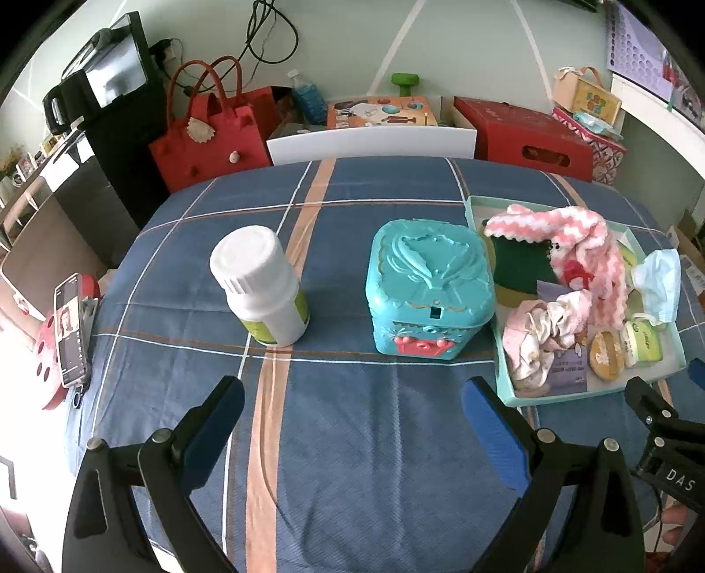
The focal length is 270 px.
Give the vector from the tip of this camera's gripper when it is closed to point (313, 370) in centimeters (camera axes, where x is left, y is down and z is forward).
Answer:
(3.1, 2.2, 9.1)

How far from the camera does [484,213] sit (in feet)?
0.971

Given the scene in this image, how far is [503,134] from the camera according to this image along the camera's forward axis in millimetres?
432

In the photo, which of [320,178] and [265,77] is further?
[265,77]

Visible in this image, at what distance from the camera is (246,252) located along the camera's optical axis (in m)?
0.169

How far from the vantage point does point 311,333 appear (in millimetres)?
243

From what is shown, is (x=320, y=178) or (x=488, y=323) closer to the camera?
(x=488, y=323)

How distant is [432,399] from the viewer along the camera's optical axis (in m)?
0.196

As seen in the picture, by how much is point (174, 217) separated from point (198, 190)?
0.093 metres

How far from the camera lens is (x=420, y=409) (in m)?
0.192

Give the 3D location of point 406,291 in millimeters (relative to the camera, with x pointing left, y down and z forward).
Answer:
(-32, -7, 156)

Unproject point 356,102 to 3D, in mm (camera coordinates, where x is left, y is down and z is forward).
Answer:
(-11, -474, 516)

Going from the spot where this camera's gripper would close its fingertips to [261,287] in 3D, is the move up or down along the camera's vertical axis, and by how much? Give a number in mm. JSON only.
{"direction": "up", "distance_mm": 45}

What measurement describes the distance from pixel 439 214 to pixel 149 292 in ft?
1.289

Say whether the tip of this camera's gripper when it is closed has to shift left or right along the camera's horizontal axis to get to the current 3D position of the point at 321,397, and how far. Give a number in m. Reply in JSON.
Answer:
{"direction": "left", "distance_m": 0.024}

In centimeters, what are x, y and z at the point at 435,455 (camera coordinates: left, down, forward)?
(-6.2, 11.2, 17.0)

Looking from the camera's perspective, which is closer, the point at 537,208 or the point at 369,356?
the point at 369,356

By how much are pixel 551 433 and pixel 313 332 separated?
0.680 feet

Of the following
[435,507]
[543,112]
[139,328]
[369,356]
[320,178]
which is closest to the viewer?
[435,507]

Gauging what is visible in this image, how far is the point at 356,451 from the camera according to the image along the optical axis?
0.179 meters

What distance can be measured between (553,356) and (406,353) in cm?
12.1

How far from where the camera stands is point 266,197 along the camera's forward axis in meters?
0.378

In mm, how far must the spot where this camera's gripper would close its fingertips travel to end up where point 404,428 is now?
90

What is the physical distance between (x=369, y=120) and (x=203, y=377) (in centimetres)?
56.0

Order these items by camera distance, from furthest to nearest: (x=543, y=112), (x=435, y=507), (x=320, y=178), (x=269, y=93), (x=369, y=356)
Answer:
(x=543, y=112)
(x=269, y=93)
(x=320, y=178)
(x=369, y=356)
(x=435, y=507)

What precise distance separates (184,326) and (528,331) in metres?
0.325

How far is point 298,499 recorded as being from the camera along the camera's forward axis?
161mm
